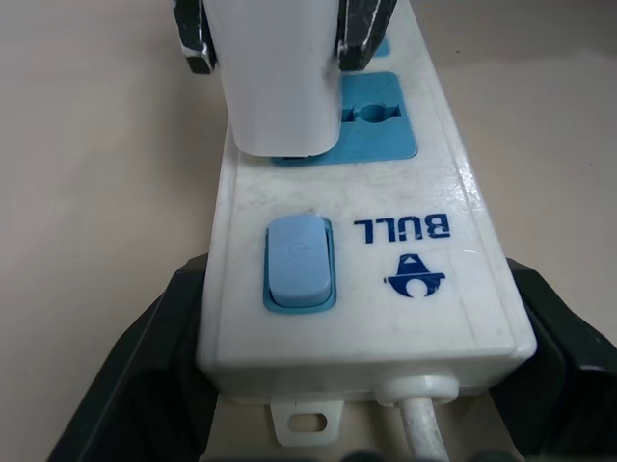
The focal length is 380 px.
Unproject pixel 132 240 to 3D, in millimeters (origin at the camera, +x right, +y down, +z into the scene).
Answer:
(-55, 3, 118)

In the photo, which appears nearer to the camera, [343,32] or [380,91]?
[343,32]

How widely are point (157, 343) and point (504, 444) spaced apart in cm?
7.4

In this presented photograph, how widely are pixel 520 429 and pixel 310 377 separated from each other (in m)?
0.039

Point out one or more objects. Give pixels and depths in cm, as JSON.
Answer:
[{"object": "blue socket", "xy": [371, 130], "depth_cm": 8.8}, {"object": "blue switch", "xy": [298, 259], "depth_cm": 6.9}]

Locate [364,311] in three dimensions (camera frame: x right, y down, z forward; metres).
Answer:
(0.010, 0.014, 0.066)

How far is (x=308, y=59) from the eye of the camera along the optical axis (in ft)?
0.210

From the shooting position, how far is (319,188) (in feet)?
0.261

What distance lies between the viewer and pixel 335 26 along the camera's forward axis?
6.4cm

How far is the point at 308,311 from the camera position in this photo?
67 mm

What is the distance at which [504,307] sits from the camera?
6.5 centimetres

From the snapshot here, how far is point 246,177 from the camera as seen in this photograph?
0.273 feet

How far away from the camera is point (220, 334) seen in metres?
0.065

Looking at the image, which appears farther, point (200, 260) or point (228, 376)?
point (200, 260)

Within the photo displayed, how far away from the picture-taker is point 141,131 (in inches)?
5.71

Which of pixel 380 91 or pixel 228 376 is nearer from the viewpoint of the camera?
pixel 228 376

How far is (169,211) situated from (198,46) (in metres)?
0.069

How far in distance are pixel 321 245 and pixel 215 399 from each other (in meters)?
0.037
